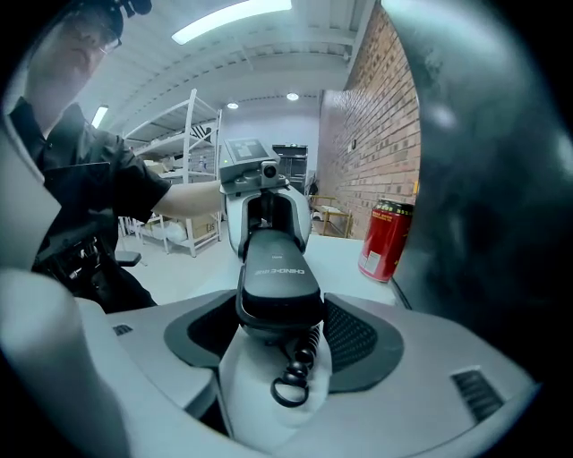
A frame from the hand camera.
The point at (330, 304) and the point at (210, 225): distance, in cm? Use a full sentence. The real-world distance between the point at (330, 304) and the point at (210, 225) is approximately 210.0 cm.
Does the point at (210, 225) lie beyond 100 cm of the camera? yes
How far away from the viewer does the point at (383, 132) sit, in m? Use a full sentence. From where the picture was taken, the point at (383, 132) is about 0.651 m away.
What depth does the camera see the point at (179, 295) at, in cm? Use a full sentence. Relative to the camera, the point at (179, 295) sits at a depth of 91.4 cm.
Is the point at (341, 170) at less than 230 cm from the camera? yes
